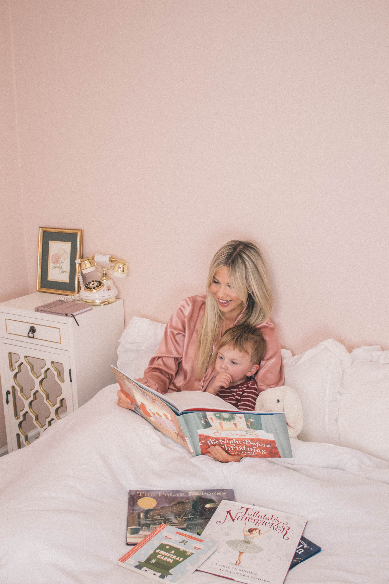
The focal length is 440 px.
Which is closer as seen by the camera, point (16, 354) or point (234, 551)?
point (234, 551)

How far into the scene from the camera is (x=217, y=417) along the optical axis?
3.66 feet

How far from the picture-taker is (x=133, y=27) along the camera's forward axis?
5.83 feet

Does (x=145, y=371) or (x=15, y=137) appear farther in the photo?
(x=15, y=137)

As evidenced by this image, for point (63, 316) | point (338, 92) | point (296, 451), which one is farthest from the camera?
point (63, 316)

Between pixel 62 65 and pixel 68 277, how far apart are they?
970 millimetres

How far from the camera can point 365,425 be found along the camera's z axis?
1.29m

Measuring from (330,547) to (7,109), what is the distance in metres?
2.18

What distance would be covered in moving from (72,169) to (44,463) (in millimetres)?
1390

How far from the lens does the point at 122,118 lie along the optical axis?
6.17ft

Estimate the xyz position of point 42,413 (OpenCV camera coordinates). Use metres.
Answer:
(-0.78, 0.62, 2.24)

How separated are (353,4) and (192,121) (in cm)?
66

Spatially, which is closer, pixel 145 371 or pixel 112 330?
pixel 145 371

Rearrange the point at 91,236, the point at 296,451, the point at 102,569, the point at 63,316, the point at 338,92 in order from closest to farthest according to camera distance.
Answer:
1. the point at 102,569
2. the point at 296,451
3. the point at 338,92
4. the point at 63,316
5. the point at 91,236

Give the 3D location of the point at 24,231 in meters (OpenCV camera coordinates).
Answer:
(-0.88, -0.31, 2.26)

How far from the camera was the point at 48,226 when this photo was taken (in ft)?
7.16

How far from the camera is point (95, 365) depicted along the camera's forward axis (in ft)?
6.22

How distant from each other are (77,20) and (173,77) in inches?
22.7

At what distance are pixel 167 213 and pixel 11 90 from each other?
1.04 meters

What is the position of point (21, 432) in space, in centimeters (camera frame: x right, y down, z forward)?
(-79, 64, 200)

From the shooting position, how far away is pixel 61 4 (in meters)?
1.93

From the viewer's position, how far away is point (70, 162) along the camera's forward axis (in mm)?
2062

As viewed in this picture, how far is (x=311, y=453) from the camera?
1190 millimetres
